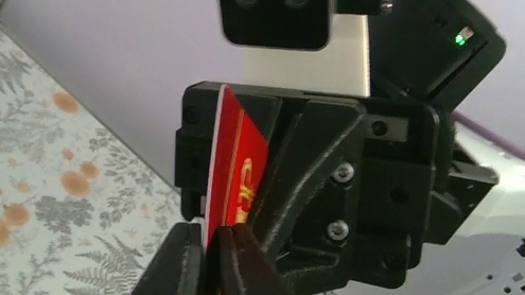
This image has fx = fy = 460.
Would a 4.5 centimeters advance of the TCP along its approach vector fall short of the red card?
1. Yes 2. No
2.
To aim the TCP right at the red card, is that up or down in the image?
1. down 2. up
2.
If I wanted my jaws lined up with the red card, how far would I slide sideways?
right: 0.6 centimeters
